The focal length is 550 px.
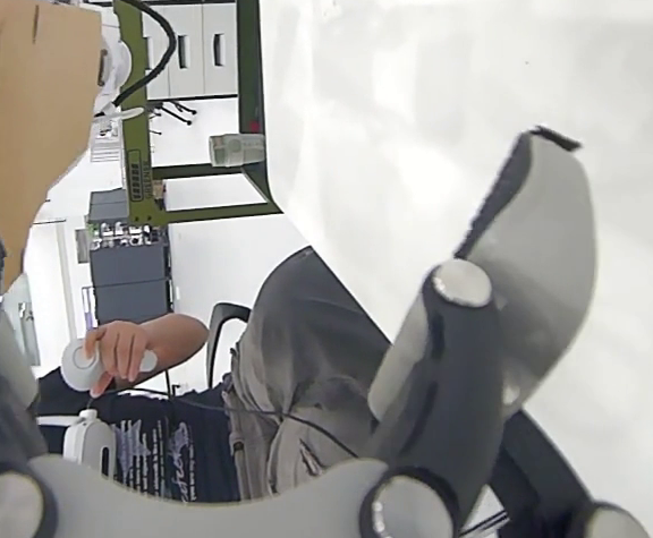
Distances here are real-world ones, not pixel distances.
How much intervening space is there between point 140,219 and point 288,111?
53.8 centimetres

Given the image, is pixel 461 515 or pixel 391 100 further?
pixel 391 100

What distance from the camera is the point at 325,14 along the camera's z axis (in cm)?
44.2

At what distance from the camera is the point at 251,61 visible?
1.290 metres

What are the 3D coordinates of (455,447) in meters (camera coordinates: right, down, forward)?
(0.015, 0.022, 0.075)

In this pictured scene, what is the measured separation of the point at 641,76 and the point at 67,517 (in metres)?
0.218

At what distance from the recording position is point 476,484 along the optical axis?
2.91 inches

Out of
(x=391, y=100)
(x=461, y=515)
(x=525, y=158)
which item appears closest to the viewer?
(x=461, y=515)

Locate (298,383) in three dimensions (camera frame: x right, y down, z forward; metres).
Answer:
(-0.045, 0.149, 0.763)

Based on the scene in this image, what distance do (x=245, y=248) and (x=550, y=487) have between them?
3.199 metres

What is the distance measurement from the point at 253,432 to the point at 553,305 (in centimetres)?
82.7

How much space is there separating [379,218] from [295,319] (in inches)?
12.29

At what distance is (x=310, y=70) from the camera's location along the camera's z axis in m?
0.505

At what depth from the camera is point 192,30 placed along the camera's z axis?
167.8 centimetres

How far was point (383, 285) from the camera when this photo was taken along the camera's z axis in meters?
0.449

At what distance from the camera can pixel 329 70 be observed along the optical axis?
46.4cm

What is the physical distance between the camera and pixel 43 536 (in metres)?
0.059

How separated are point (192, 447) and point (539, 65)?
0.780m

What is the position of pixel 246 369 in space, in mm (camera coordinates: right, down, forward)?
(-130, 152, 859)

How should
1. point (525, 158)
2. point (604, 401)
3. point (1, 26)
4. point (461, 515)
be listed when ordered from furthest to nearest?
point (604, 401)
point (1, 26)
point (525, 158)
point (461, 515)

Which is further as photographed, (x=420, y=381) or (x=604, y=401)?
(x=604, y=401)

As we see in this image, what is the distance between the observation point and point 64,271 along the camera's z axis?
521.4 cm

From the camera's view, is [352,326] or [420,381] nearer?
[420,381]
